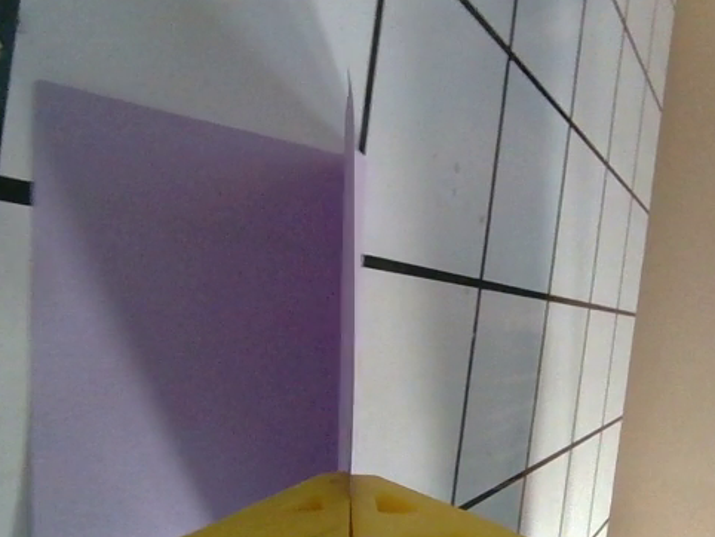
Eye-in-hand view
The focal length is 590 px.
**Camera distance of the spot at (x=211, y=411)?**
About 13 cm.

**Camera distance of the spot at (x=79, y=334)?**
About 10 cm.

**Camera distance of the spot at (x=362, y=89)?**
About 17 cm.

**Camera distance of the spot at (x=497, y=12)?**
About 24 cm.

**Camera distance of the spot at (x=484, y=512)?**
About 28 cm.

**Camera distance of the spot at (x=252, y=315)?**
About 14 cm.

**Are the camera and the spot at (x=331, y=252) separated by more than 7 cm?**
Yep

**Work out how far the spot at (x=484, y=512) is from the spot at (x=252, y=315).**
About 20 cm, straight-line.

